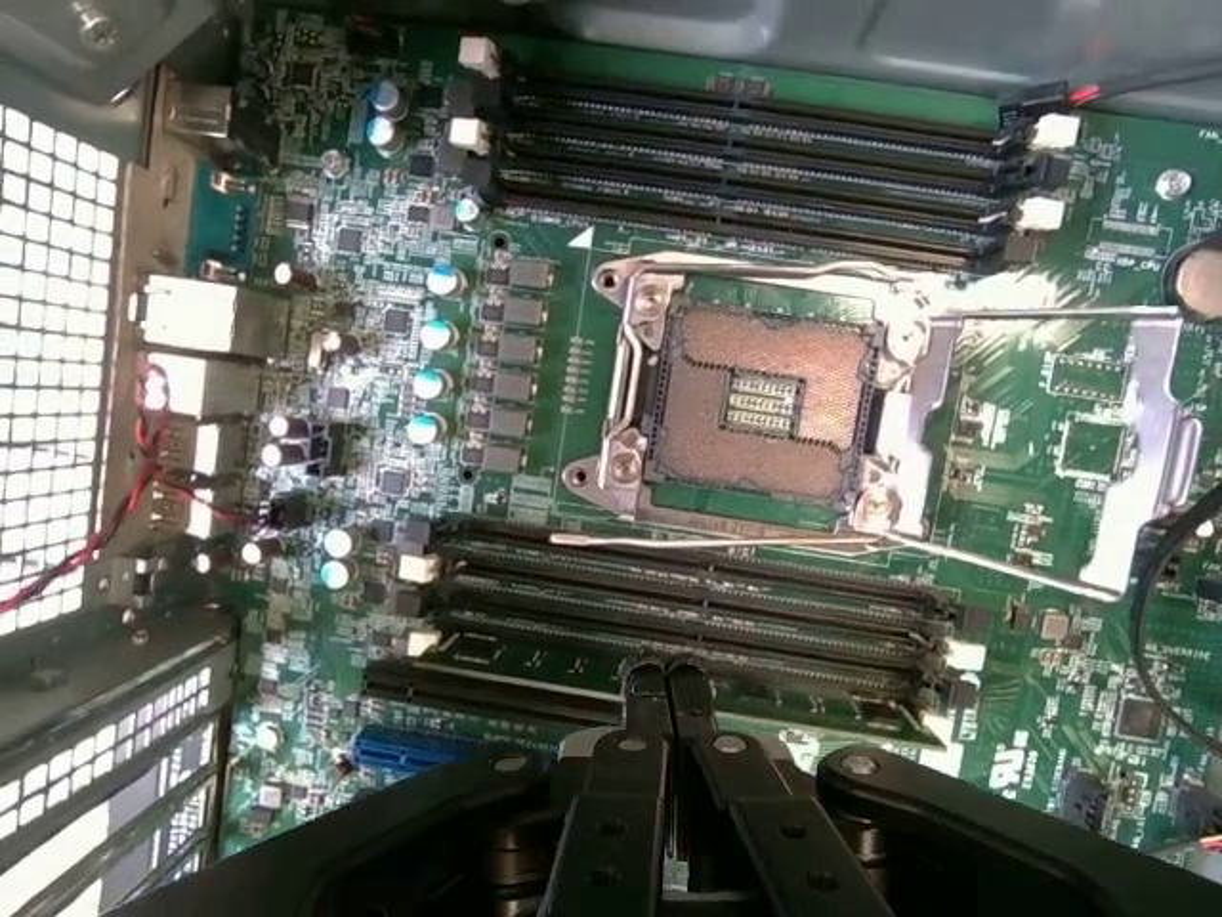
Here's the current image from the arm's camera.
<question>How far does the square chip socket located at (755, 405) lie from the point of view of this shot?</question>
<answer>20.8 cm</answer>
<question>What's the minimum gripper opening that fits around the square chip socket located at (755, 405)?</question>
<answer>5.9 cm</answer>
